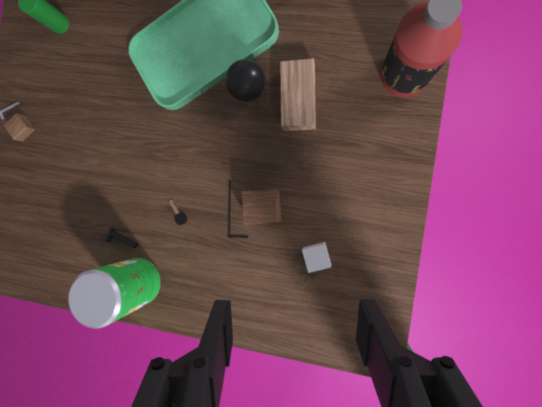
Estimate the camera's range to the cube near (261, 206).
About 45.5 centimeters
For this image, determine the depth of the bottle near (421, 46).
About 35.0 centimeters
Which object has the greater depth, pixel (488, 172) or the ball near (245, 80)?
Pixel (488, 172)
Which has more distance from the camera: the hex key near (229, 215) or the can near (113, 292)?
The hex key
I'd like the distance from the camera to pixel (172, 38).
About 52.4 centimeters
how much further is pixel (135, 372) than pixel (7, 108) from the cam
About 95.3 centimeters
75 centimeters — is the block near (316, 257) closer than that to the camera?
Yep
